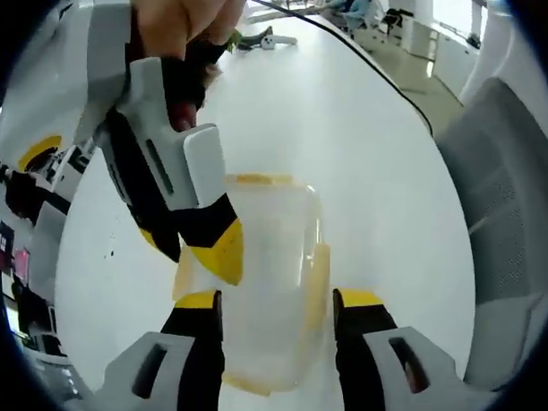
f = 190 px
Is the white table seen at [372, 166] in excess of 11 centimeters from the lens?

yes

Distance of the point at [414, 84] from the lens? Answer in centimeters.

149.6 centimeters

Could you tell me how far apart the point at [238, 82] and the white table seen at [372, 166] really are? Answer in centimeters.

40.2 centimeters

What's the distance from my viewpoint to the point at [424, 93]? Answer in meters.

1.413 meters

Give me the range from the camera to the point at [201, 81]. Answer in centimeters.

7.2 centimeters

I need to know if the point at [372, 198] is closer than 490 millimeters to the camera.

yes

